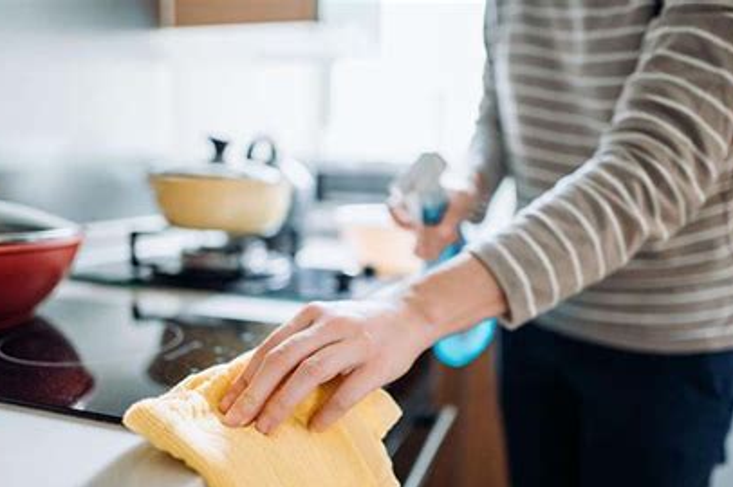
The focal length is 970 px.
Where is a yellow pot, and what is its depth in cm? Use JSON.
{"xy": [224, 202], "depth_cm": 129.7}
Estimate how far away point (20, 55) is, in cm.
128.8
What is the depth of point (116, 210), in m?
1.536
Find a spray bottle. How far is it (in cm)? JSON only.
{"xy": [432, 213], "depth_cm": 118.7}
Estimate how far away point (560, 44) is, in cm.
115.9
